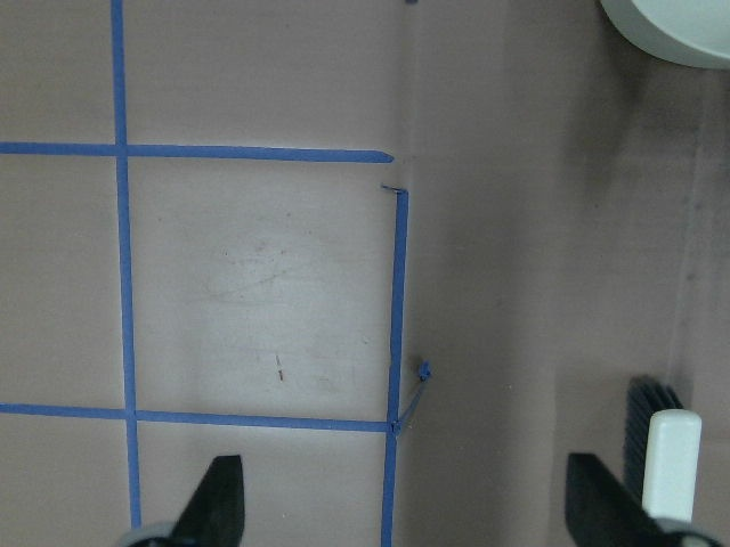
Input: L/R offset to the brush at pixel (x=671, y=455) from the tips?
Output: Roughly 22.3cm to the right for the brush at pixel (x=671, y=455).
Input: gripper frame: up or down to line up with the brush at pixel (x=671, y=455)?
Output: For pointing at the brush at pixel (x=671, y=455), the required vertical shift in the gripper frame is down.
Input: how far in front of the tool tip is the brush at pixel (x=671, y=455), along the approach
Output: I'd say 24.3cm.
